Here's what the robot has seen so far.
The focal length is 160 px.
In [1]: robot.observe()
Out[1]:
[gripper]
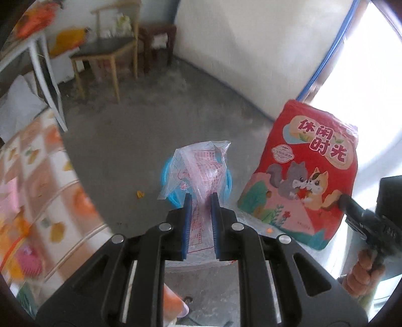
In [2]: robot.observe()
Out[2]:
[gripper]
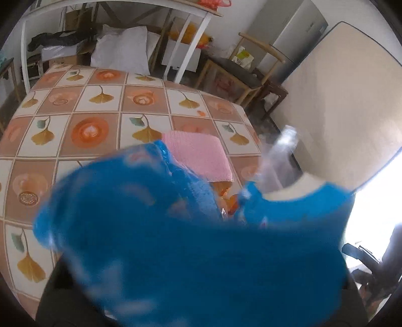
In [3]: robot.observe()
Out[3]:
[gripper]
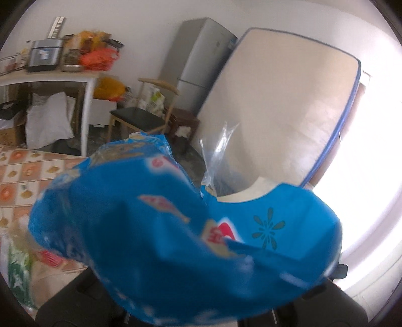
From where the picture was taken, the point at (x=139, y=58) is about 169.9 cm away.
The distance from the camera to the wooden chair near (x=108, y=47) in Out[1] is 63.9 cm.
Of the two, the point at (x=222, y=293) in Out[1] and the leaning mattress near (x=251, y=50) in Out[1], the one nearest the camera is the point at (x=222, y=293) in Out[1].
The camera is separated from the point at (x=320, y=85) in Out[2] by 112.0 cm.
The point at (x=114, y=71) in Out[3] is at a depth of 161.7 cm.
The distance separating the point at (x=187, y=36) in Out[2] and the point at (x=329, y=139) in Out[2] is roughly 181.8 cm.
